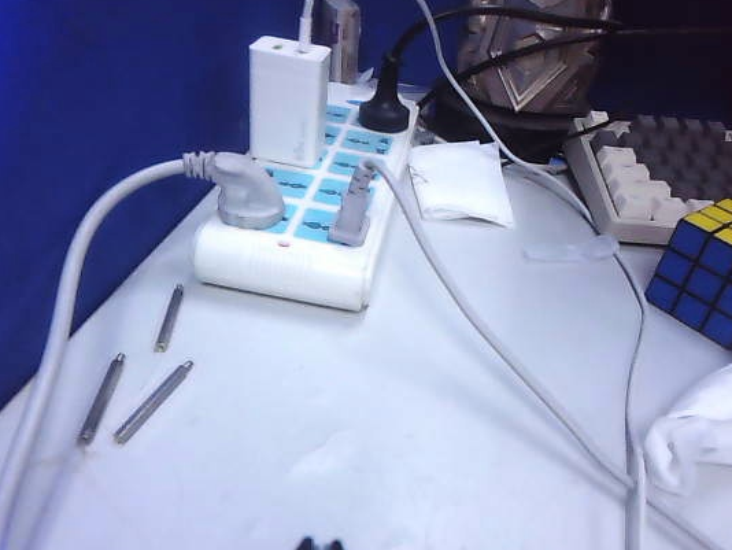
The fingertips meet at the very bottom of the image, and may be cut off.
Of the two candidates, the white power strip at pixel (295, 229) and the puzzle cube at pixel (731, 270), the one nearest the TCP is the white power strip.
